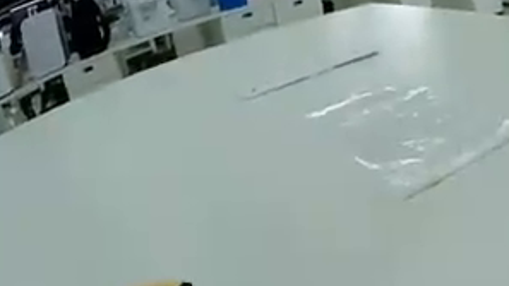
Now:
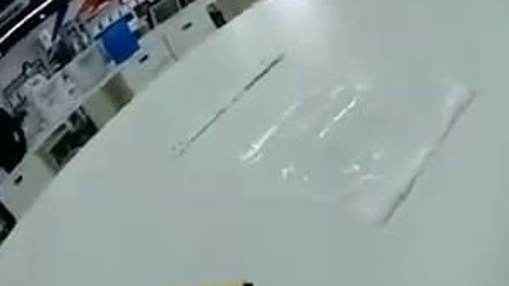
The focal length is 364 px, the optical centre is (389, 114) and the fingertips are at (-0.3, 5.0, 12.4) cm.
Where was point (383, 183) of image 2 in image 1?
[425, 168]
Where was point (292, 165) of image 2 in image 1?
[350, 134]
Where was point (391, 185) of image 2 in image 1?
[429, 173]
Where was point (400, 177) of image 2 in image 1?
[442, 168]
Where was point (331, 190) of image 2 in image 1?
[377, 161]
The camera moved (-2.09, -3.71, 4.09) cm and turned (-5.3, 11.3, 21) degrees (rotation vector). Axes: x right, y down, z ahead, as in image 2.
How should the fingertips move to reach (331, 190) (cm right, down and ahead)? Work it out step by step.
Same point in image 1: (377, 161)
Lens distortion: small
With the camera's turn undone = (377, 161) rotated by (5.3, -11.3, -21) degrees = (318, 143)
Parallax in y = 143 - 190 = -47 px
Pixels from centre = 143 - 114 = 29 px
Depth = (focal length · move down - pixels from centre · move ahead) / parallax = (364 · (-3.71) - 29 · 4.09) / (-47) = (-1350.44 - 118.61) / (-47) = -1469.05 / (-47) = 31.3 cm
Right of the camera ≈ -5.1 cm
Down from the camera ≈ 6.7 cm
From the fingertips = (right, down, depth) - fingertips = (-5.1, 6.7, 31.3) - (-0.3, 5.0, 12.4) = (-4.8, 1.7, 18.9) cm
Between the fingers? no
